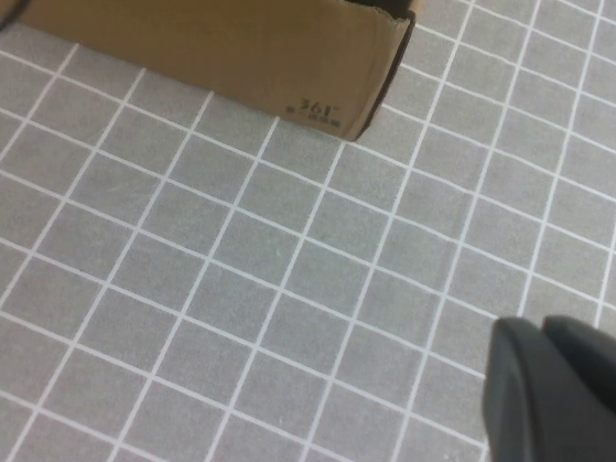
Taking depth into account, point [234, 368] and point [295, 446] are 5.5 cm apart.
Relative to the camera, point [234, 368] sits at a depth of 38.1 cm.
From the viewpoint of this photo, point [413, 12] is 34.3 cm away.
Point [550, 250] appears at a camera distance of 44.7 cm.
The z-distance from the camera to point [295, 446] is 37.0 cm.
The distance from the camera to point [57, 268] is 38.6 cm.
